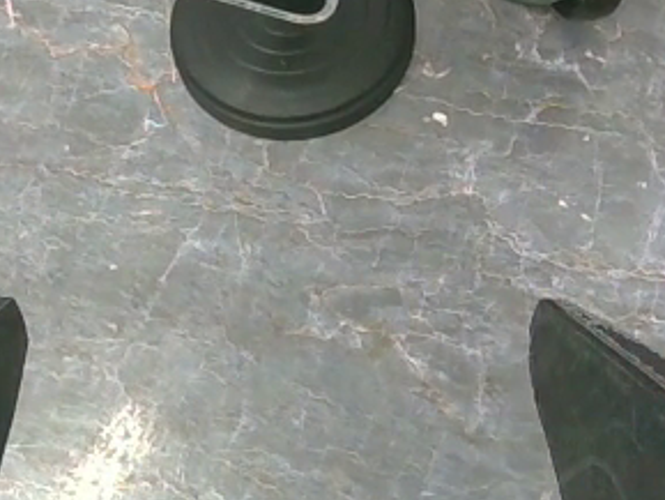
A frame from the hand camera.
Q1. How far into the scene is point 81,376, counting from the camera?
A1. It's about 0.363 meters away.

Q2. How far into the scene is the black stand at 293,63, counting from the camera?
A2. It's about 0.386 meters away.

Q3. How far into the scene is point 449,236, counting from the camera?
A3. It's about 0.378 meters away.

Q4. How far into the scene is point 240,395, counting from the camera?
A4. It's about 0.358 meters away.

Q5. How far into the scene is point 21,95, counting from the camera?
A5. It's about 0.410 meters away.

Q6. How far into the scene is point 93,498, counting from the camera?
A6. It's about 0.347 meters away.

